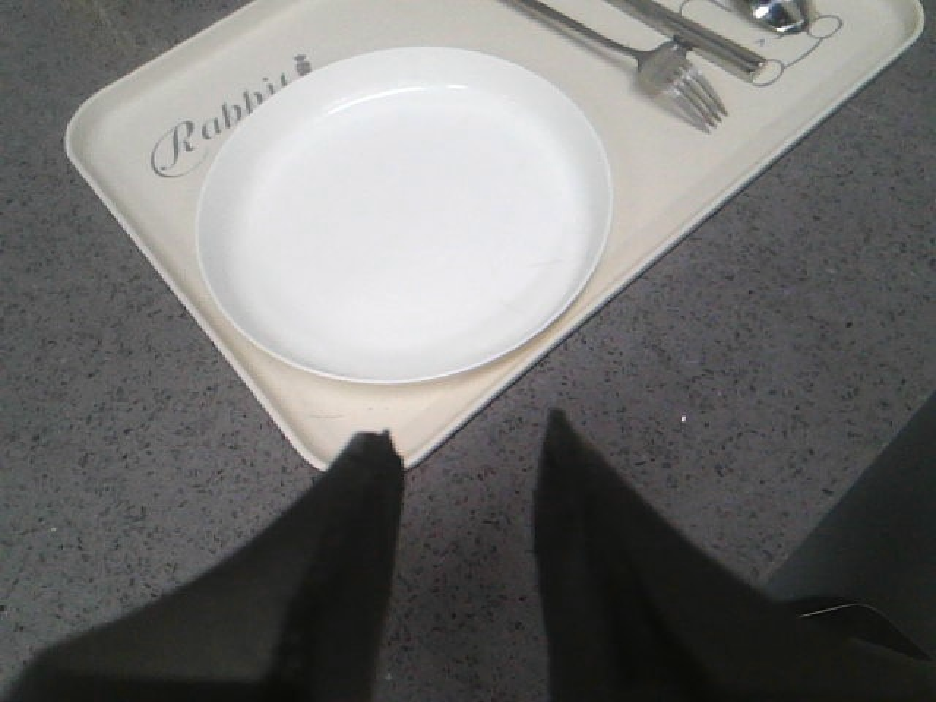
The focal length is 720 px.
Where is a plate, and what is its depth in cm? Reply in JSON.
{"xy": [404, 215], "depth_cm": 33.5}
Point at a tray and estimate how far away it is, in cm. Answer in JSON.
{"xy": [144, 138], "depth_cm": 37.6}
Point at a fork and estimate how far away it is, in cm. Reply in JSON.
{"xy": [667, 73], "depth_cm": 36.4}
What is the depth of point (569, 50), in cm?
38.3
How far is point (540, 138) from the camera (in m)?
0.345
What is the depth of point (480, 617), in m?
0.250
